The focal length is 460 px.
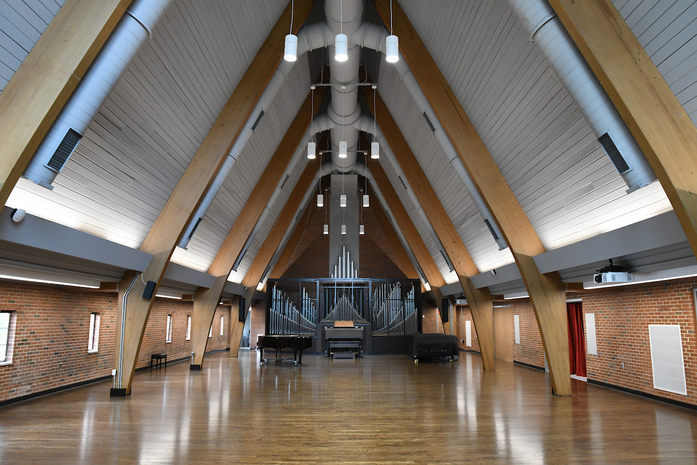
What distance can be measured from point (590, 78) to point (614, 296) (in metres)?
5.27

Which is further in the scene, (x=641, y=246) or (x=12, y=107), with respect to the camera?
(x=641, y=246)

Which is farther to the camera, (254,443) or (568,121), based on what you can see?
(568,121)

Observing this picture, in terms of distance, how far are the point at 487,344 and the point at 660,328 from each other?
15.0 feet

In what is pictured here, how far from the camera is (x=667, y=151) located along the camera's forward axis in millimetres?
4168

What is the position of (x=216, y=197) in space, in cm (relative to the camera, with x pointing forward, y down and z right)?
(965, -73, -280)

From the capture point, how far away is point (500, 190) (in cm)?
772

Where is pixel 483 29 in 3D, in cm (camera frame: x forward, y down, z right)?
(646, -287, 192)

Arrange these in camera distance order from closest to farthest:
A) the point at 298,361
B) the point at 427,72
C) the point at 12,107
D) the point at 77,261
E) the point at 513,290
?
the point at 12,107 < the point at 77,261 < the point at 427,72 < the point at 513,290 < the point at 298,361

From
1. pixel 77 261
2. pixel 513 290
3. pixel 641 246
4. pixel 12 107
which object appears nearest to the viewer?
pixel 12 107

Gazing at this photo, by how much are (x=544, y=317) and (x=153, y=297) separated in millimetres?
6633

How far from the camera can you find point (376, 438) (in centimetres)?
499

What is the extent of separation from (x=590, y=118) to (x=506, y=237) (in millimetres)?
3258

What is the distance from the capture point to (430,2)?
23.7 ft

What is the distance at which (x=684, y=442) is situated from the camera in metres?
4.87

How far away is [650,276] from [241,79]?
23.1 ft

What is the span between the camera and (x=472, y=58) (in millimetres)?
7035

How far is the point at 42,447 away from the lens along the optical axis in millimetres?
4594

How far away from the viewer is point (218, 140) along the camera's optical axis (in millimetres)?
7773

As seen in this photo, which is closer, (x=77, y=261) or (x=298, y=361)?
(x=77, y=261)

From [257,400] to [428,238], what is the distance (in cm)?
855

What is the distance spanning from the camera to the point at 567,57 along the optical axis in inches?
187

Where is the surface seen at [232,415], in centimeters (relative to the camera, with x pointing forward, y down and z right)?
(613, 246, -156)
